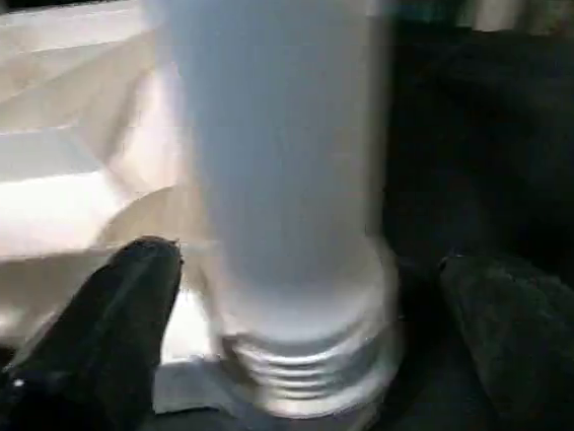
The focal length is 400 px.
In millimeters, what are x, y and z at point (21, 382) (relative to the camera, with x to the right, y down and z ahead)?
(-36, 23, 53)

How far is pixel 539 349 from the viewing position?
0.228ft

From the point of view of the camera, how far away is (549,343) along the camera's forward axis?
2.68 inches

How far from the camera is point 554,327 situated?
7.0 cm

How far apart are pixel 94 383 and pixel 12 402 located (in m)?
0.010

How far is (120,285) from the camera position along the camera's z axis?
0.072 meters

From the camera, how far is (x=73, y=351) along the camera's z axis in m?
0.059

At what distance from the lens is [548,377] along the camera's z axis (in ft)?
0.220

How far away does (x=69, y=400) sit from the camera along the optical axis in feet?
0.179

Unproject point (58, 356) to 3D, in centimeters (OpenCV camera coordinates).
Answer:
(-3.4, 2.1, 5.7)

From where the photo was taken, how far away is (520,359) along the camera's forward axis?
7.3cm

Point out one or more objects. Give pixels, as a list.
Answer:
- threaded collar (310, 371)
